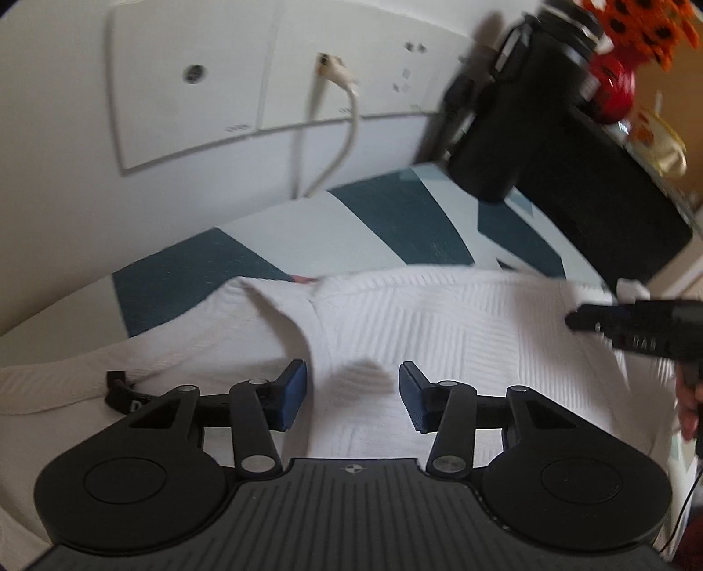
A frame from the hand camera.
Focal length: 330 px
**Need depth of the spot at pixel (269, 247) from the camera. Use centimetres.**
about 21cm

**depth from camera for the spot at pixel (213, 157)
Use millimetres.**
about 167mm

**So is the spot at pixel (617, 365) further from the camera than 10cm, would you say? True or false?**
true

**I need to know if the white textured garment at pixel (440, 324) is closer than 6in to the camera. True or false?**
false

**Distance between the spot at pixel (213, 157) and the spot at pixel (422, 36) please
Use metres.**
about 0.18m

